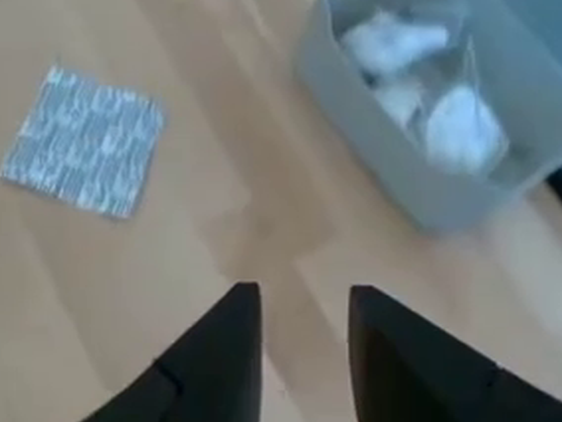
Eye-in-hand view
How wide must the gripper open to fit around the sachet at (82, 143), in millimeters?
83 millimeters

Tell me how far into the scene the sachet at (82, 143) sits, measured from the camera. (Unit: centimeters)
41.0 centimeters

